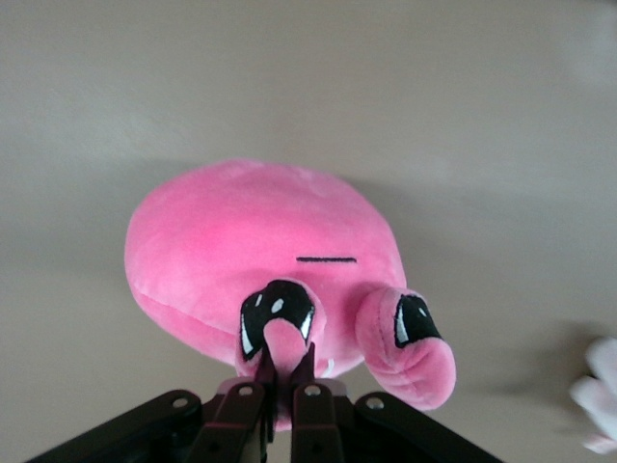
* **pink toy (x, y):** x=261, y=242
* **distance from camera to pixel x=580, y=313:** 467 mm
